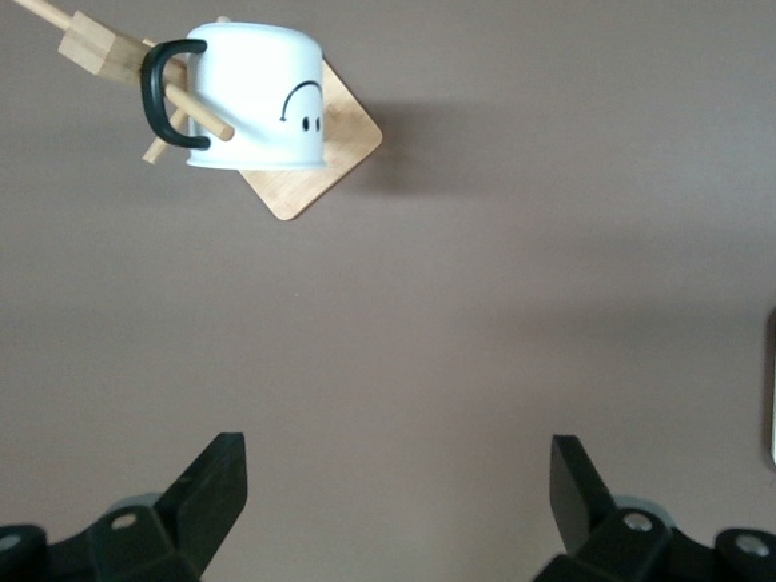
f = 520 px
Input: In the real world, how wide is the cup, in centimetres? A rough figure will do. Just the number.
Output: 10
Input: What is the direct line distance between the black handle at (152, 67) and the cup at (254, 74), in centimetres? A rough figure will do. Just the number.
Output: 6
